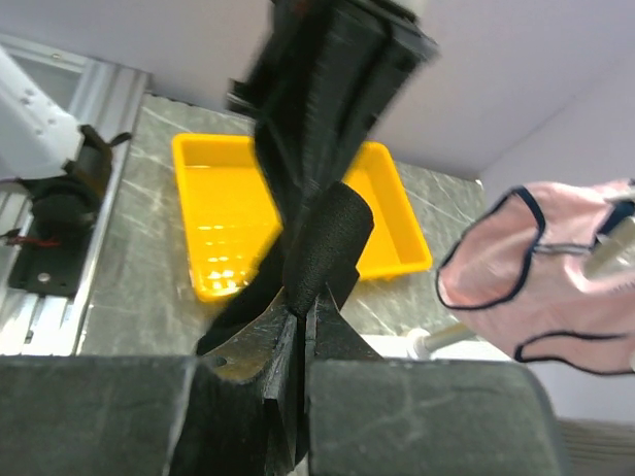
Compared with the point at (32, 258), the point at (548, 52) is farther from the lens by 17.9 centimeters.
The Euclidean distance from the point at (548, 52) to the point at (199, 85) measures 58.4 centimeters.
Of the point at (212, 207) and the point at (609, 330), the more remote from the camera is the point at (212, 207).
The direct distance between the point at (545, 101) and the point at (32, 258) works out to 85.1 centimeters.
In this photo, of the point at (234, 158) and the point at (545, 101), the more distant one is the point at (545, 101).
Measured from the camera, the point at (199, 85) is 69.3 centimeters away.
